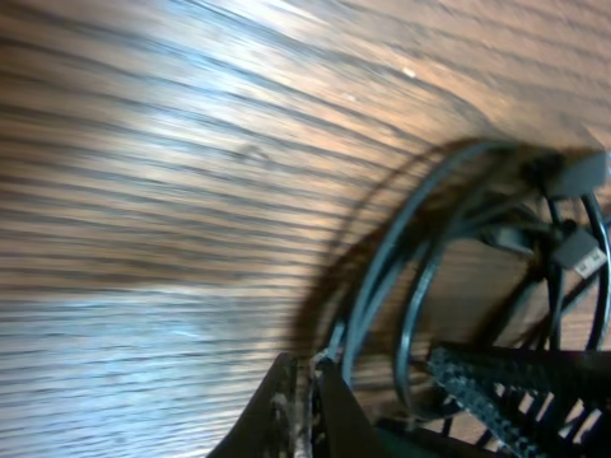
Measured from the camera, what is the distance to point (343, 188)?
115 millimetres

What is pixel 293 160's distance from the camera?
0.344 ft

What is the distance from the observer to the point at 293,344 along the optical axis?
12.7cm

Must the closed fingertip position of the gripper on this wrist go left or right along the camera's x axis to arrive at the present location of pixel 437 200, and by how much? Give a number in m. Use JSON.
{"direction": "right", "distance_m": 0.042}

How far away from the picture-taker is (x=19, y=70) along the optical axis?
0.244 ft

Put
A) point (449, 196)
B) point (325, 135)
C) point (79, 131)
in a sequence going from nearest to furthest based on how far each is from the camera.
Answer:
point (79, 131), point (325, 135), point (449, 196)

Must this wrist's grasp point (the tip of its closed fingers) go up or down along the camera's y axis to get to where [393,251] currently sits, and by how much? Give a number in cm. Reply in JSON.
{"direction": "up", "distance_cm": 2.7}

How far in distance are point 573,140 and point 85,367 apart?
17.7 cm

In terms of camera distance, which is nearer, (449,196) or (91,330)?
(91,330)

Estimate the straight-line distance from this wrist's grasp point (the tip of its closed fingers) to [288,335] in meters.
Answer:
0.030

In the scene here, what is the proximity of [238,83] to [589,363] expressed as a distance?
0.442 feet

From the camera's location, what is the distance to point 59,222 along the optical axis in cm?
8.6

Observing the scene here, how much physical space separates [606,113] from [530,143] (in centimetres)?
4.3

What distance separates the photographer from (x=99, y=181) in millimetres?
87

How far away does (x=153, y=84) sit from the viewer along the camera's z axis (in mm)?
85

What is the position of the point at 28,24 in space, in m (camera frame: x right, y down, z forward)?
(-0.049, -0.036, 0.073)

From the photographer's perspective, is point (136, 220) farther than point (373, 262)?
No

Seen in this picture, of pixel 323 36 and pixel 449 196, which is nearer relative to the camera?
pixel 323 36

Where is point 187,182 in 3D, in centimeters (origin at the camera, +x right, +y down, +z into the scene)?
(-2.7, -1.1, 9.5)

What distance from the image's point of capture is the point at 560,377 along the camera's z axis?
0.432 ft

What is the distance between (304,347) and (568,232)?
112mm

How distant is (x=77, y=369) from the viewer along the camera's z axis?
0.325 feet

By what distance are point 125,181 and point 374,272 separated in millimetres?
74

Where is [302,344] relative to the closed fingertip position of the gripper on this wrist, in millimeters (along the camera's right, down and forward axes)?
(-1, 2, 34)

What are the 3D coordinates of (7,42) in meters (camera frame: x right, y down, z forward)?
(-0.052, -0.033, 0.072)

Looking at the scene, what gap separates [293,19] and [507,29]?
7.0cm

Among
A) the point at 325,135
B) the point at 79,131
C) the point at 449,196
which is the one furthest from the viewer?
the point at 449,196
